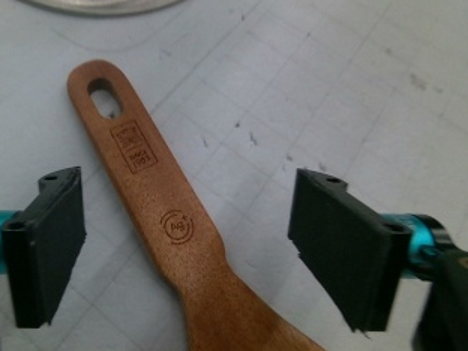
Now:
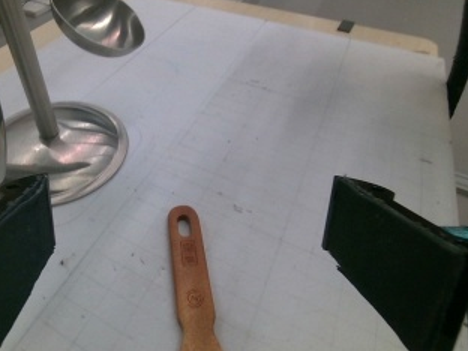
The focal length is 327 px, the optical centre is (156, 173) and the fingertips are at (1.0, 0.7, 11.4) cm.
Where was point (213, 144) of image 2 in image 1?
out of view
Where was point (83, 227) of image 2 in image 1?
[151, 62]
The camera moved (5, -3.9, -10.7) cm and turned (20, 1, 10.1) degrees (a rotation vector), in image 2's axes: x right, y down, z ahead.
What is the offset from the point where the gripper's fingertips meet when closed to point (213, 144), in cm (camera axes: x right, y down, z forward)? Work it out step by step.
Match in image 1: out of view, so can't triangulate
Depth: about 32.7 cm
Right of the camera = (x - centre x) * depth / focal length = (213 - 156) * 32.7 / 327 = 5.7 cm
Down from the camera = (y - centre y) * depth / focal length = (144 - 173) * 32.7 / 327 = -2.9 cm
Offset = (right, down, depth) - fingertips = (5.7, -2.9, 32.7) - (1.0, 0.7, 11.4) = (4.7, -3.6, 21.3) cm
Would the fingertips close on that exact spot? no
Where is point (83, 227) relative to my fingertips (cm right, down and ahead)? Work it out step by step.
Match in image 1: (151, 62)
Lens distortion: small
Without the rotation = (151, 62) rotated by (-20, -1, -10.1) degrees = (137, 182)
Parallax in x = 137 - 83 = 54 px
Pixels from centre = 137 - 156 = -19 px
Depth = (focal length * move right - pixels from centre * move ahead) / parallax = (327 * 5 - (-19) * (-10.7)) / 54 = (1635 - 203.3) / 54 = 1431.7 / 54 = 26.5 cm
Right of the camera = (x - centre x) * depth / focal length = (83 - 156) * 26.5 / 327 = -5.9 cm
Down from the camera = (y - centre y) * depth / focal length = (227 - 173) * 26.5 / 327 = 4.4 cm
Offset = (right, down, depth) - fingertips = (-5.9, 4.4, 26.5) - (1.0, 0.7, 11.4) = (-6.9, 3.7, 15.1) cm
Would the fingertips close on that exact spot? no
